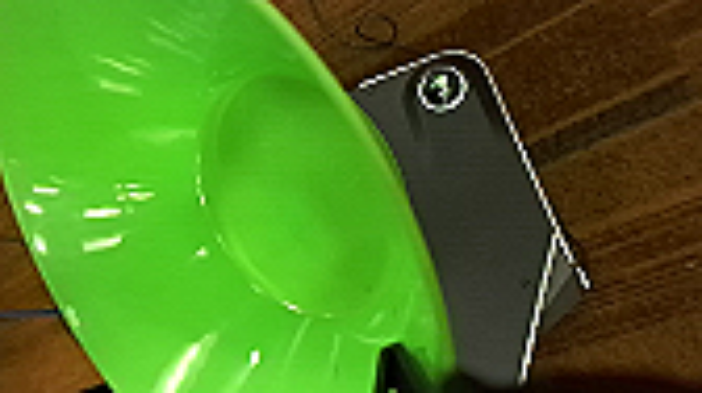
pixel column 457, row 269 behind pixel column 211, row 273 (depth) (cm):
21.6
viewer distance to the bright green bowl at pixel column 211, row 198 (cm):
18.5
pixel column 445, row 186 z-depth (cm):
43.0
range to pixel column 269, row 190 (cm):
17.4
range to pixel column 231, row 165 (cm):
17.8
